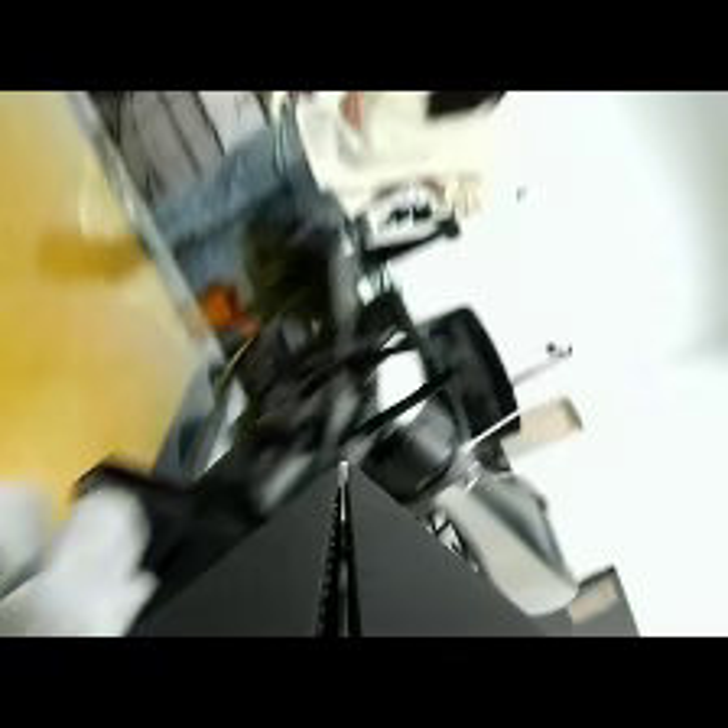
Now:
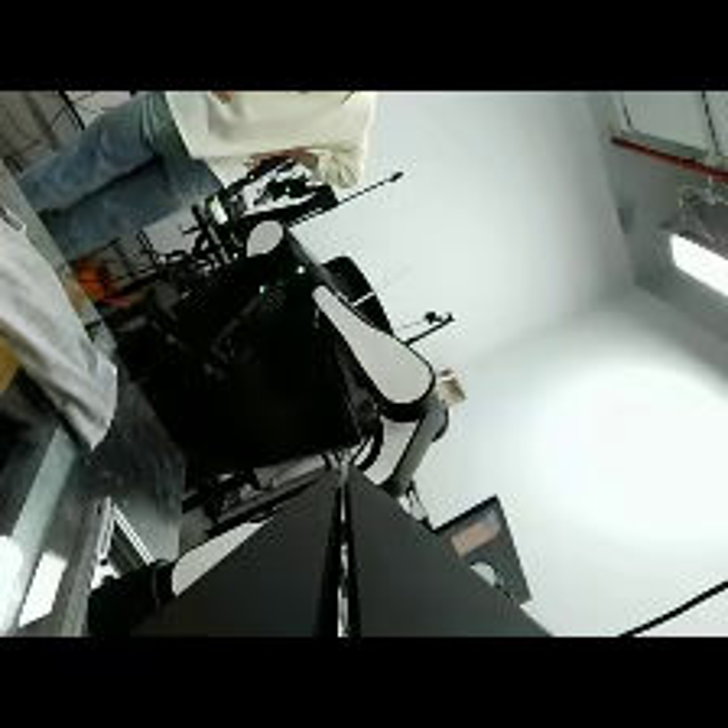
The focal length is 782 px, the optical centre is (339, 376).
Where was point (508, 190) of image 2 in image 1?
[640, 212]
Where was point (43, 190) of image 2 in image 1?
[181, 219]
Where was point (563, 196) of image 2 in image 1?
[700, 220]
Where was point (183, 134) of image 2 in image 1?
[313, 167]
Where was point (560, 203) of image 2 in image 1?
[696, 227]
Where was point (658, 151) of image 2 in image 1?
out of view
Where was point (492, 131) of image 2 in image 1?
[626, 152]
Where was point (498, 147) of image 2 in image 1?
[632, 169]
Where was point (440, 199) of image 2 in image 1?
[566, 221]
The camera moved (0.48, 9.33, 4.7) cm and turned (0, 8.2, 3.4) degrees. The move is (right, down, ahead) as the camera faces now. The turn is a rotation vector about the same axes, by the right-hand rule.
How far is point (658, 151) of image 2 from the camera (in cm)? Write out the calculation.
In image 1: out of view, so can't triangulate
Estimated depth ≈ 462.1 cm
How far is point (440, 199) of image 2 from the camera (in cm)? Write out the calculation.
In image 1: (566, 221)
Lens distortion: small
Without the rotation = (566, 221) rotated by (0, -8.2, -3.4) degrees = (440, 216)
Parallax in y = 216 - 199 = 17 px
Pixels from centre = 216 - 376 = -160 px
Depth = (focal length × move down - pixels from centre × move ahead) / parallax = (782 × 9.33 - (-160) × 4.7) / 17 = (7296.06 - (-752)) / 17 = 8048.06 / 17 = 473.4 cm
